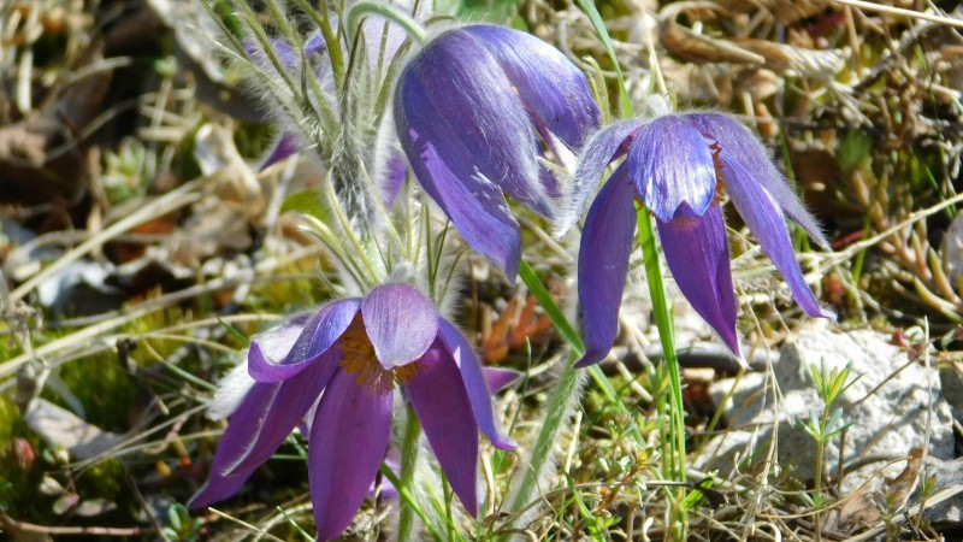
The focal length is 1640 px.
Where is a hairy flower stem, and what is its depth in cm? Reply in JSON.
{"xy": [560, 390], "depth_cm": 31.4}
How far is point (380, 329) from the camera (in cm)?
29.7
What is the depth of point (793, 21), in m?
0.47
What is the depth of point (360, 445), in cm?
31.6
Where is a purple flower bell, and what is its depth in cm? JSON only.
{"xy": [683, 217], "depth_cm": 29.3}
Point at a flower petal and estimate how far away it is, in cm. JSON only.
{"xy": [458, 183], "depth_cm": 29.5}
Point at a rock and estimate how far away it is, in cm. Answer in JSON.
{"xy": [863, 405], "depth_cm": 36.5}
